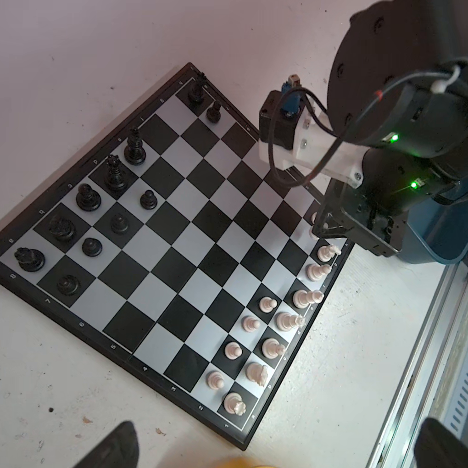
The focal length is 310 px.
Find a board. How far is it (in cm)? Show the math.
Pixel: (166, 262)
Opposite edges: (77, 161), (312, 323)
Span in pixels = sqrt((312 - 77)^2 + (323 - 161)^2) = 285 px
Physical span: about 28.5 cm
Distance from the camera = focal length * physical span / span in pixels = 310 * 28.5 / 285 = 31.0 cm
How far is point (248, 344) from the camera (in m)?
0.324
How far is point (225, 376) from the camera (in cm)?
30.9
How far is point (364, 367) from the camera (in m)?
0.402
